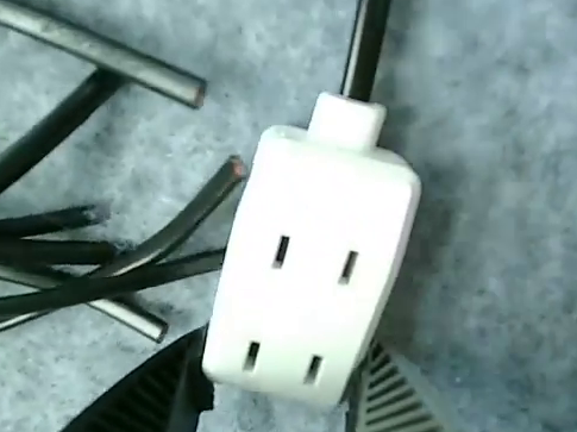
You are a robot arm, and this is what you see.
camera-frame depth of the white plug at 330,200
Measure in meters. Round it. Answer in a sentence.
The estimated depth of the white plug at 330,200 from the camera is 0.09 meters.

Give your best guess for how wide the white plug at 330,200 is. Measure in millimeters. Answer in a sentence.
The estimated width of the white plug at 330,200 is 30 millimeters.

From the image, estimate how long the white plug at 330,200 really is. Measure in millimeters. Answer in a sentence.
The object referred to as the white plug at 330,200 is roughly 58 millimeters long.

